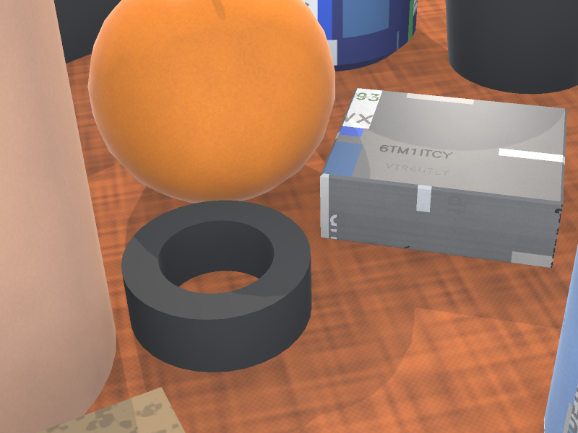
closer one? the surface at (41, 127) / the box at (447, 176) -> Closer: the surface at (41, 127)
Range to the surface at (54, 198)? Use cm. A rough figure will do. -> 21 cm from the camera.
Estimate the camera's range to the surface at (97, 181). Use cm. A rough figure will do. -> Approximately 33 cm.
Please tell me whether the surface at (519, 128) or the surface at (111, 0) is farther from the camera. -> The surface at (111, 0) is farther.
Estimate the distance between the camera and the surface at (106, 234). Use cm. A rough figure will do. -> The surface at (106, 234) sits about 30 cm away.
